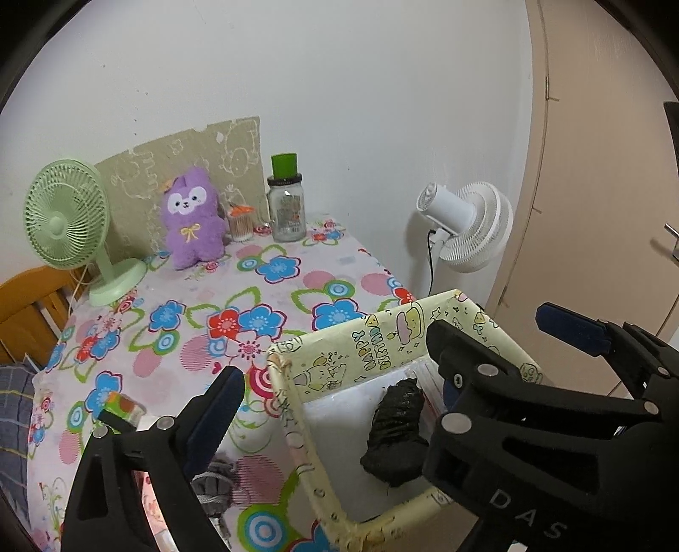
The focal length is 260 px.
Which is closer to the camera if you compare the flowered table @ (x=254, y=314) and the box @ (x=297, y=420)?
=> the box
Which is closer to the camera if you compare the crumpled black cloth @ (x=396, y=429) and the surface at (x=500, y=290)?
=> the crumpled black cloth @ (x=396, y=429)
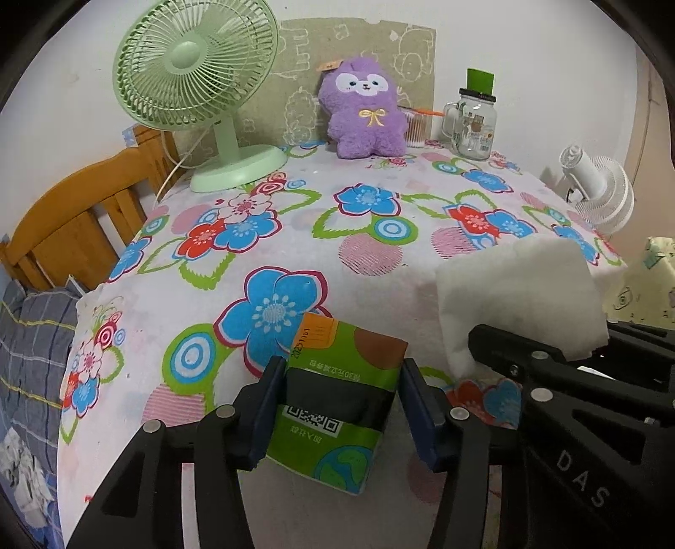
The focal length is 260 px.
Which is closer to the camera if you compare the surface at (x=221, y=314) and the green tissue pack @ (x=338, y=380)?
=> the green tissue pack @ (x=338, y=380)
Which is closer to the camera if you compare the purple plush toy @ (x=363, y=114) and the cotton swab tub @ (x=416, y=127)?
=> the purple plush toy
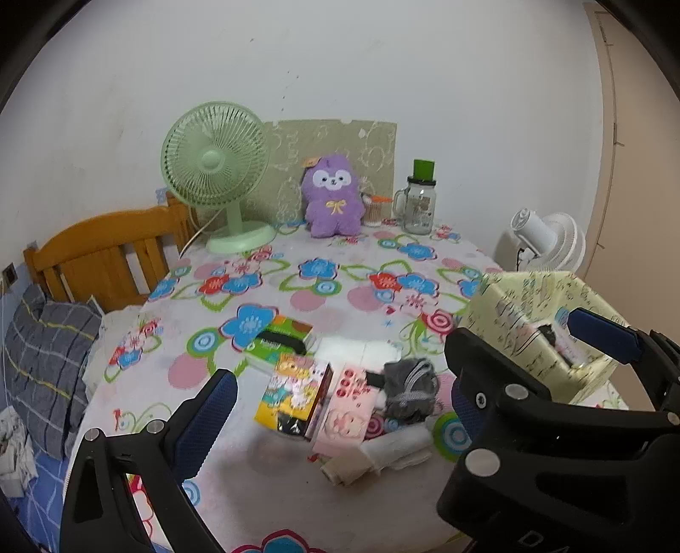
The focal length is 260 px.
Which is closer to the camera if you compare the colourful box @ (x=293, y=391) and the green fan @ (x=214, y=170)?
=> the colourful box
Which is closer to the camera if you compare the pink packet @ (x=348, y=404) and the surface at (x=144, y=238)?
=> the pink packet @ (x=348, y=404)
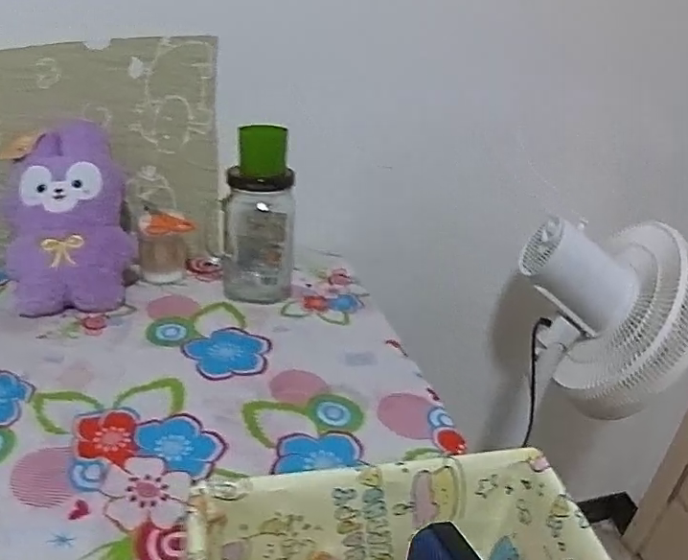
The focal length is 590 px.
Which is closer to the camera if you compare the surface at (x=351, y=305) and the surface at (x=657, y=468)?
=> the surface at (x=351, y=305)
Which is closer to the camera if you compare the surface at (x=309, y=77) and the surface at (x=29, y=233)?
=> the surface at (x=29, y=233)
